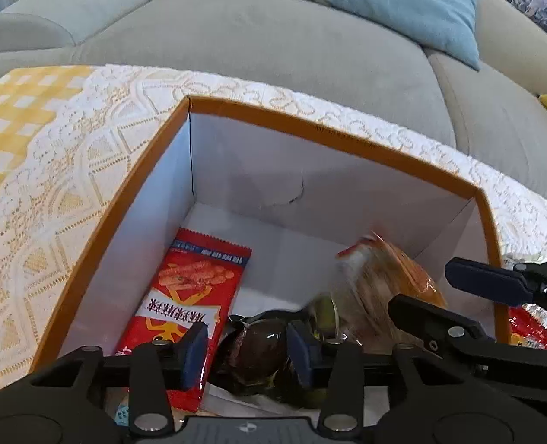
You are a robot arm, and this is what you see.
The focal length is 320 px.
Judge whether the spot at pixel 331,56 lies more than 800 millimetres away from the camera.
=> nope
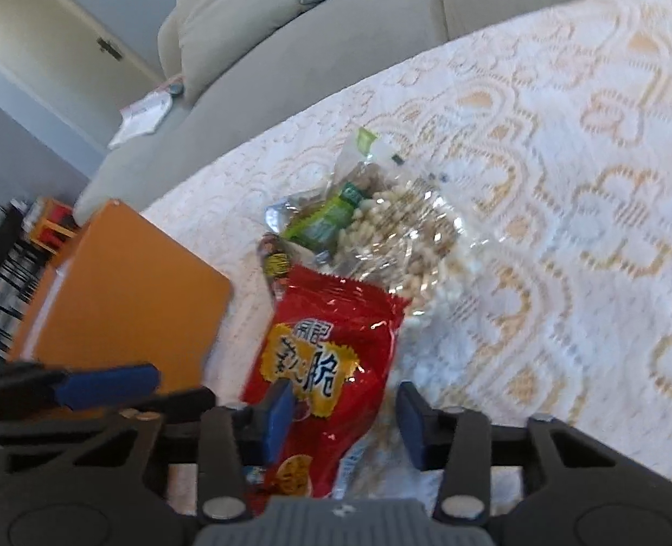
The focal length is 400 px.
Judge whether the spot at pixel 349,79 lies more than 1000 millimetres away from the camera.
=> nope
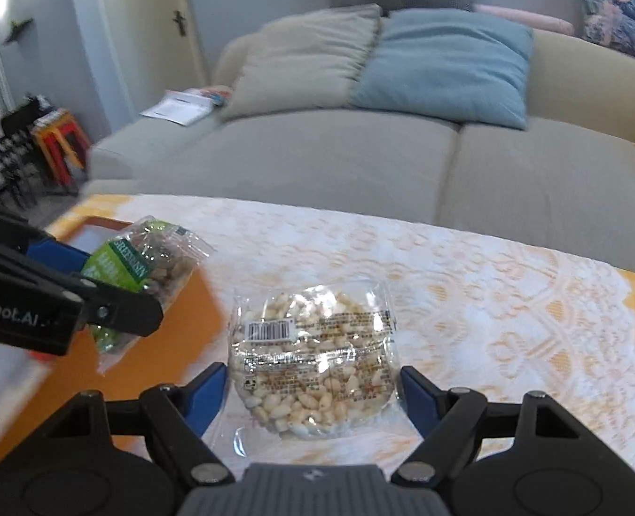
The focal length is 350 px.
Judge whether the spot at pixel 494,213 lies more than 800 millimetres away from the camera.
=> nope
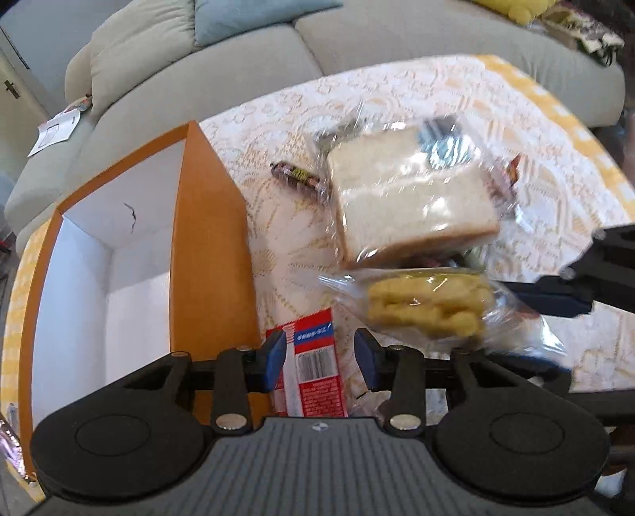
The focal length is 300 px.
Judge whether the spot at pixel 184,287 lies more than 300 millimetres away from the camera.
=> nope
